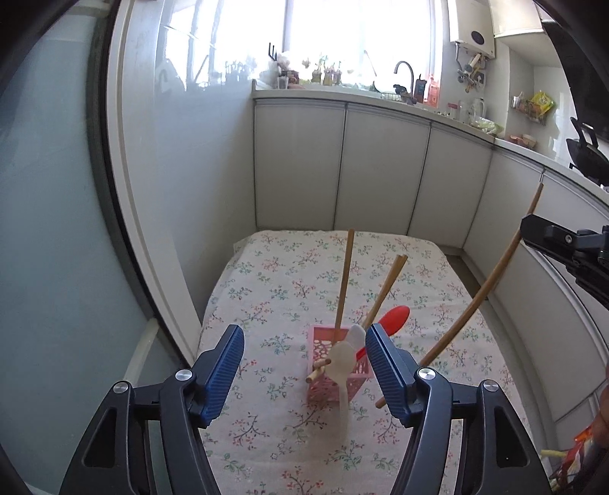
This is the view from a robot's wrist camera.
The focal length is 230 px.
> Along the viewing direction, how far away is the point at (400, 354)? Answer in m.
0.087m
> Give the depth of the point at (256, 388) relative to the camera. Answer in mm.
317mm
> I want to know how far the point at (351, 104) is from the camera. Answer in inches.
32.1in
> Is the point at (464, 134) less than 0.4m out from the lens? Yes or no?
No
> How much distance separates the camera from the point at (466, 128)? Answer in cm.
77.7cm
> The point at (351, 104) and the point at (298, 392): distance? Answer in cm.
103.8cm
